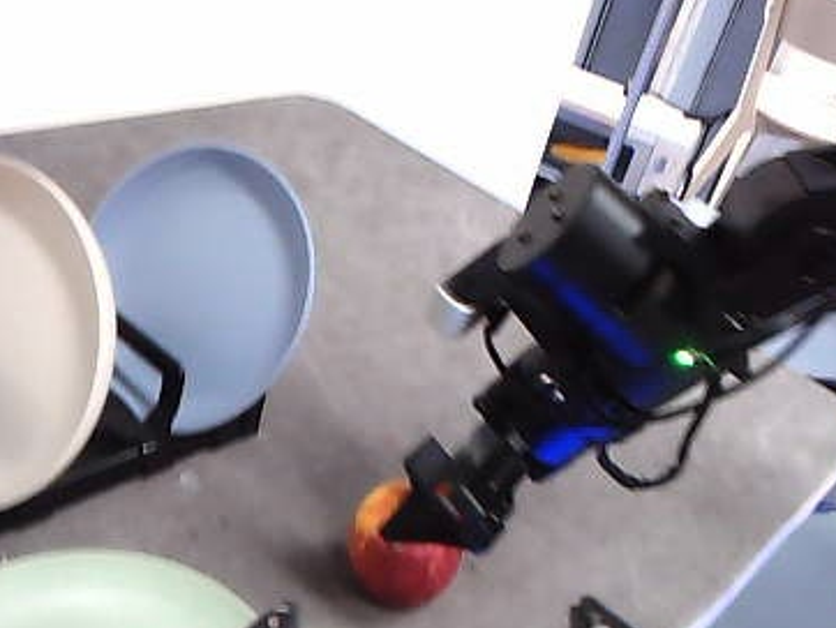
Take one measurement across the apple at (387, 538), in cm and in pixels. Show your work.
Real size ≈ 7.4 cm
Endpoints: (359, 503), (434, 597)
Apparent size = sqrt((434 - 359)^2 + (597 - 503)^2) = 120 px
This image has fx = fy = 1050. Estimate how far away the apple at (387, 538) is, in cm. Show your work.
Distance from the camera = focal length * real size / apparent size = 1050 * 7.4 / 120 = 64.8 cm
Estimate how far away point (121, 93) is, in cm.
112.3
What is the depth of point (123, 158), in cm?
104.8
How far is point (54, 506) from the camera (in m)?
0.642
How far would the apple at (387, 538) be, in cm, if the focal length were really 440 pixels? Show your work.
Distance from the camera = focal length * real size / apparent size = 440 * 7.4 / 120 = 27.1 cm
